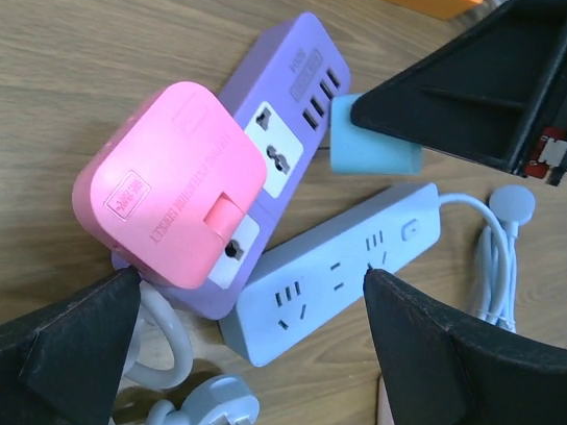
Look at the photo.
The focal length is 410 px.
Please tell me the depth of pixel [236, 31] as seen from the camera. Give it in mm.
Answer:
approx. 225 millimetres
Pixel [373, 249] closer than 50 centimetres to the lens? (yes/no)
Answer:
yes
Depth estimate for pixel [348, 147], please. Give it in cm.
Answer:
approx. 21.1 centimetres
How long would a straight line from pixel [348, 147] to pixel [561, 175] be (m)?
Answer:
approx. 0.092 metres
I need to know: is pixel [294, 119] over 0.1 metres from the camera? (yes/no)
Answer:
yes
